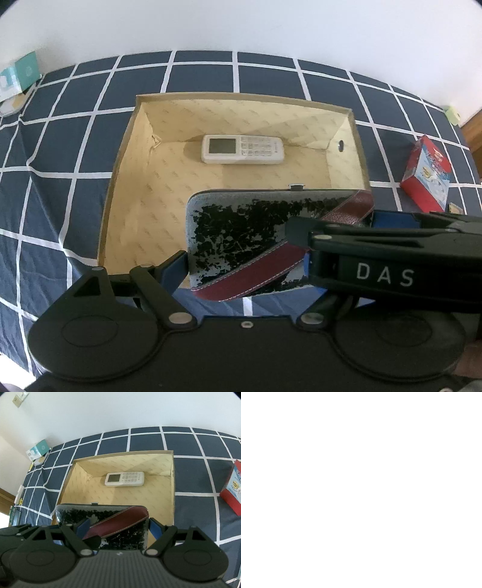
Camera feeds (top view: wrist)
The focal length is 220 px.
the white phone at [243, 149] real-world length (cm) ... 13
range to the white phone at [243, 149] (cm) ... 33
distance from camera to the wallet at [256, 238] (cm) ... 13
